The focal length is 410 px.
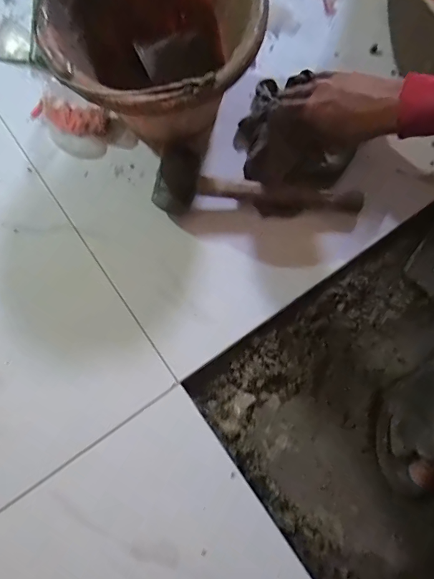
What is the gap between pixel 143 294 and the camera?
0.547m

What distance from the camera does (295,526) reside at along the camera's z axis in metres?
0.497

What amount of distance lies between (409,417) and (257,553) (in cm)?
25.1

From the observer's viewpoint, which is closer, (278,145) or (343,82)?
(343,82)

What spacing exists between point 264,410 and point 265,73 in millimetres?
482

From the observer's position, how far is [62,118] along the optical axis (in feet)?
1.939

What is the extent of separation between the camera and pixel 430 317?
1.839 feet

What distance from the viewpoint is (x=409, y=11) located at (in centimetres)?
61.3

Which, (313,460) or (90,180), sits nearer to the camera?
(313,460)

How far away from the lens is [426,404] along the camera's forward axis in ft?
1.691

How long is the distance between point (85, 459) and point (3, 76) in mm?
562

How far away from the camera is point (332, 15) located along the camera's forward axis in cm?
61.5

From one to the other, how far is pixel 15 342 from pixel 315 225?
1.413 feet

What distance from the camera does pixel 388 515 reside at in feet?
1.652

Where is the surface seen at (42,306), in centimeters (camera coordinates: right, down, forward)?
(-23.6, 2.2, 55.1)

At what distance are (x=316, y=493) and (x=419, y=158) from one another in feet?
1.627

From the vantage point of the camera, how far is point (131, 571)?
1.598 feet

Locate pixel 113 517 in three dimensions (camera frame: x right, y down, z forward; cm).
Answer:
(-12.8, 28.1, 50.3)

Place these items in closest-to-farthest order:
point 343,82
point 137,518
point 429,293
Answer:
point 343,82, point 137,518, point 429,293

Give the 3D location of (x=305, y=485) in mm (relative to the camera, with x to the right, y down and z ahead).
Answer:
(110, 243, 507)

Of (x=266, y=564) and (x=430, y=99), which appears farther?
(x=266, y=564)

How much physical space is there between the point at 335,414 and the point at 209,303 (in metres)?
0.219

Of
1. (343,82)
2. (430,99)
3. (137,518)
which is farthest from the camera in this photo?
(137,518)
